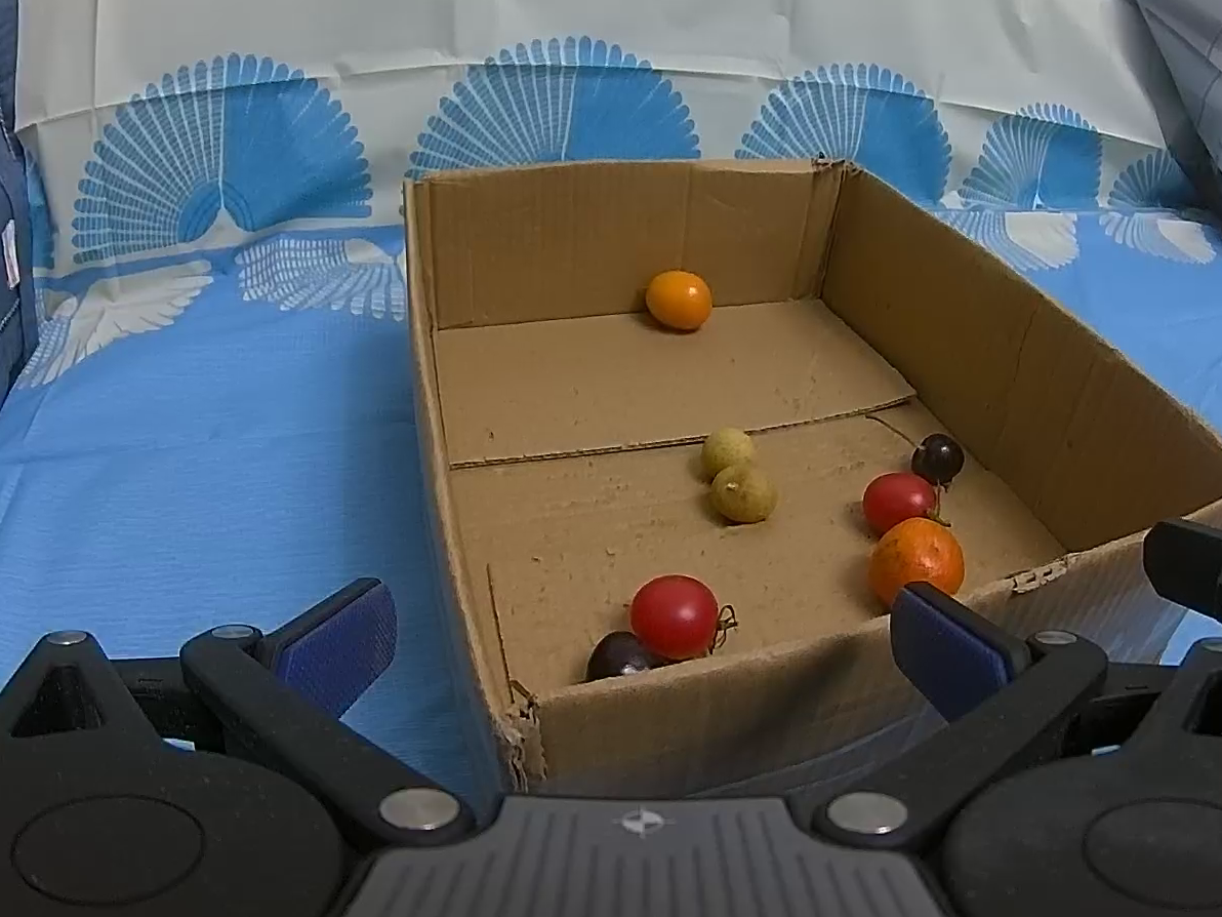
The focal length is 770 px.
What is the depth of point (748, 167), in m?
0.457
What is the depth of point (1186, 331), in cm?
59.9
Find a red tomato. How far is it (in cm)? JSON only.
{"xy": [673, 611], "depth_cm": 27.0}
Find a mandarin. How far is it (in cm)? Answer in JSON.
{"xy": [917, 560], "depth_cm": 28.3}
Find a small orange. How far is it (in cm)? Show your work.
Location: (678, 298)
Edges: (643, 301), (713, 301)
Size in pixels = 713 - 643 = 70 px
Real size ≈ 4.3 cm
Depth = focal length * real size / size in pixels = 770 * 4.3 / 70 = 47.3 cm
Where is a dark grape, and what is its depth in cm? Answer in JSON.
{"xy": [621, 652], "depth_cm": 26.2}
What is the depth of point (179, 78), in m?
0.494
